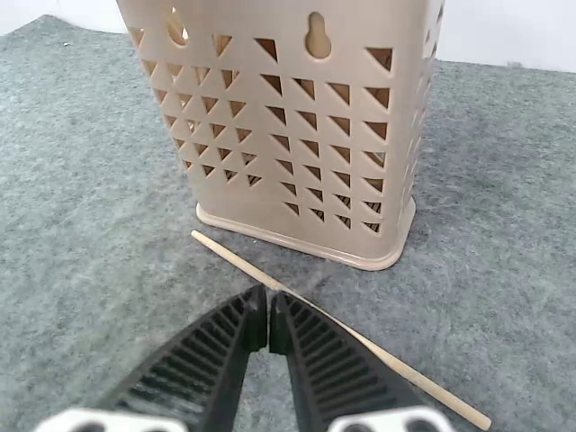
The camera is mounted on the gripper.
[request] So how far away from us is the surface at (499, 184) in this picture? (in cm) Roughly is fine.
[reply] approx. 27cm
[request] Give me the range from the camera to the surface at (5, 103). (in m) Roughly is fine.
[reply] approx. 0.40m
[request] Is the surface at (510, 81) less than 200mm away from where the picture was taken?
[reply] no
